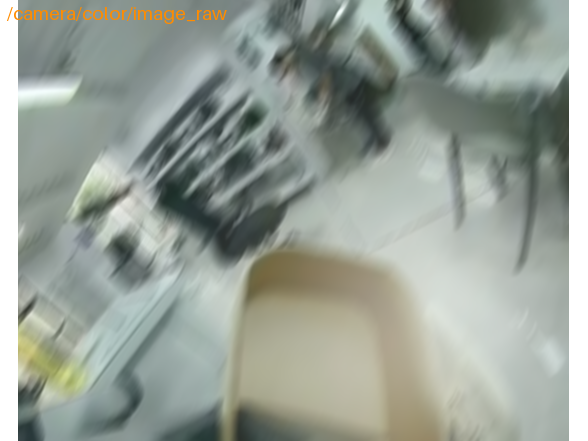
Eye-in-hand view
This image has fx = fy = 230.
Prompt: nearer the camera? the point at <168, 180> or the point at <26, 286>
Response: the point at <168, 180>

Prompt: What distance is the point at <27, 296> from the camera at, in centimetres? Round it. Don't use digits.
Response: two hundred fifty-two centimetres

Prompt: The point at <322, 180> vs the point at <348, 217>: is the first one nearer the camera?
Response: nope

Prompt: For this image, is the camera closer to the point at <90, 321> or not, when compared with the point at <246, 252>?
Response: nope

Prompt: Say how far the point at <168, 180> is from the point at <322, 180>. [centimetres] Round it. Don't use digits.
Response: two hundred seven centimetres

